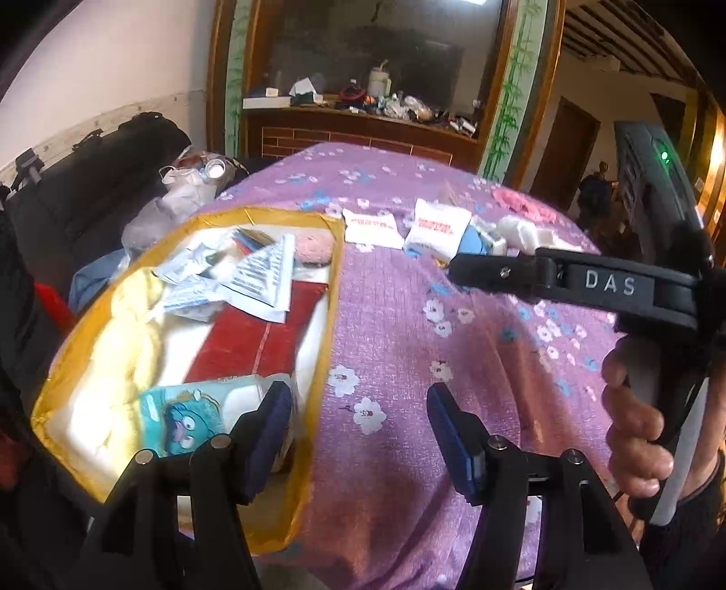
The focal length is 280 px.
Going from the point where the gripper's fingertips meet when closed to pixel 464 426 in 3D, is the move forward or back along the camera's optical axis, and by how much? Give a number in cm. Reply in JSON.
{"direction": "back", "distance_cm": 4.7}

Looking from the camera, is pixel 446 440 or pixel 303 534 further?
pixel 303 534

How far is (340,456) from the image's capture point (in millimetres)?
155

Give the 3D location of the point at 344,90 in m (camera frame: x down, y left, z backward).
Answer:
(-1.081, 0.069, -1.041)

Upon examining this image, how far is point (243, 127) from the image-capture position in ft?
3.812

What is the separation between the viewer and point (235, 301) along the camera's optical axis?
191 mm

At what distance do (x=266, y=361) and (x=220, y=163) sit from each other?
3.511 feet

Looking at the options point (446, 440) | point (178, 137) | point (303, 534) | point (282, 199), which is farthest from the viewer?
point (178, 137)

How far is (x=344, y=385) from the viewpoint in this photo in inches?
7.58

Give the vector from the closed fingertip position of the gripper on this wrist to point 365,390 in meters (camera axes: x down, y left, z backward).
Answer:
(0.021, -0.005, -0.063)

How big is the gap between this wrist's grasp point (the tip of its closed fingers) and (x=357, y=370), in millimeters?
75

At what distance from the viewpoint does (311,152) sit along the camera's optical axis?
23.85 inches

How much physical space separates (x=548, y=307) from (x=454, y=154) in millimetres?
1096

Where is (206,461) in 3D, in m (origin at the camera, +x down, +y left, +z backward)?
(0.042, 0.043, -0.062)

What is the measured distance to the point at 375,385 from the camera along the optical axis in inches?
7.77

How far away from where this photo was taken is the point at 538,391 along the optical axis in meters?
0.205

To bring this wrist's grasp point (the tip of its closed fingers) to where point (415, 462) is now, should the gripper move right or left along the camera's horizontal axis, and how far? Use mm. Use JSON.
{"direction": "right", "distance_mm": 36}

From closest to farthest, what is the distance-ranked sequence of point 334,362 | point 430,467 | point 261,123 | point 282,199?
1. point 430,467
2. point 334,362
3. point 282,199
4. point 261,123

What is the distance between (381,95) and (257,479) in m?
1.482

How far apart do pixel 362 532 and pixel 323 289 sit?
179 millimetres

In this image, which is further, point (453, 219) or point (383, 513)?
point (453, 219)

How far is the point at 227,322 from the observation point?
18.1 centimetres

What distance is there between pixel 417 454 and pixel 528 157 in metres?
1.441

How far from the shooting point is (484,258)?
0.415 ft

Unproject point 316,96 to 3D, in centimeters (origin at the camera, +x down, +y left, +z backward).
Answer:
(-103.9, 20.2, -103.5)

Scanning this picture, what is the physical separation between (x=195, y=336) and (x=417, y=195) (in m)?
0.458
